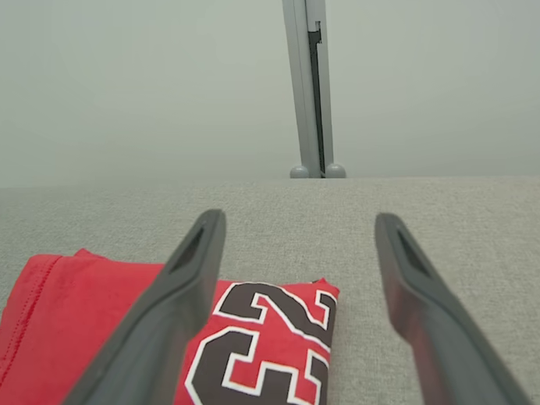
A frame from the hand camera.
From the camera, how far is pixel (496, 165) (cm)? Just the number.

65.8

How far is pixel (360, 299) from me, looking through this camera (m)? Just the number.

0.258

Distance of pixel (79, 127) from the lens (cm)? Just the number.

83.2

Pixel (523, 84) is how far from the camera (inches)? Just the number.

22.7

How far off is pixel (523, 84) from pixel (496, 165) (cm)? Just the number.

14.8

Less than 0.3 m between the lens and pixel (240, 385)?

yes

